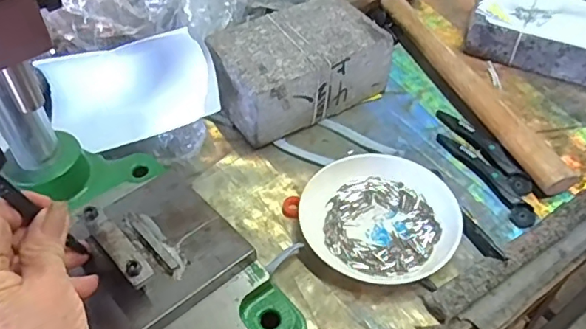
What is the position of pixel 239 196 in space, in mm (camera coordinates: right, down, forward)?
(-44, 26, 452)

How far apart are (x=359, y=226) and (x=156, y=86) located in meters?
0.203

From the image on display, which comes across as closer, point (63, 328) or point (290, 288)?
point (63, 328)

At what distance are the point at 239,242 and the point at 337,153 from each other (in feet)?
0.508

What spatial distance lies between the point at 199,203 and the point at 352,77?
0.197m

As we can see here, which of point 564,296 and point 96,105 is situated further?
point 564,296

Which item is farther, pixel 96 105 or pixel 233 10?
pixel 233 10

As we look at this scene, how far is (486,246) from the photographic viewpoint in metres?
0.410

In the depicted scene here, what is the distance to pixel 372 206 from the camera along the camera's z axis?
0.442 meters

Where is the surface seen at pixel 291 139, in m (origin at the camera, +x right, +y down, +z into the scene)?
(-0.001, -0.022, 0.498)

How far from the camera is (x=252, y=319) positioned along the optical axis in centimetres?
34.9

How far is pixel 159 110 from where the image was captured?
1.492 feet

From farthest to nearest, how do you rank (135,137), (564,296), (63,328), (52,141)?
(564,296) > (135,137) > (52,141) > (63,328)

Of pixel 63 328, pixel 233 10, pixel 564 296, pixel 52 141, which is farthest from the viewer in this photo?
pixel 564 296

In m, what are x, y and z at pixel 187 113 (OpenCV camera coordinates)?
(-0.086, -0.041, 0.449)

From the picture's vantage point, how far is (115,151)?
45.8 centimetres

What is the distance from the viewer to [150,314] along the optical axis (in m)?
0.329

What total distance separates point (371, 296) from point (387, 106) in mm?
205

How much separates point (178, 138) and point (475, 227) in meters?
0.245

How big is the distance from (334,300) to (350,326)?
22 millimetres

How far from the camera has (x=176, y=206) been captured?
38.1 cm

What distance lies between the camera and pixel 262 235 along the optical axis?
0.428m

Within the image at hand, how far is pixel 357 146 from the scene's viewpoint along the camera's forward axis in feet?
1.601
